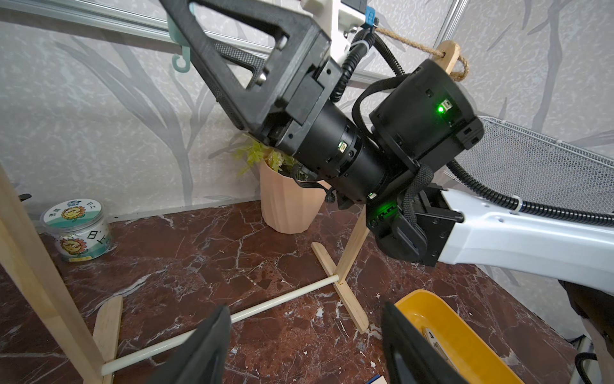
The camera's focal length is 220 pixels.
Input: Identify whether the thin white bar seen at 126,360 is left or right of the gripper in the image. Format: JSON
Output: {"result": "left"}
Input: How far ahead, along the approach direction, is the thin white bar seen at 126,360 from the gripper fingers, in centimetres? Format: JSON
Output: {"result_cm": 10.7}
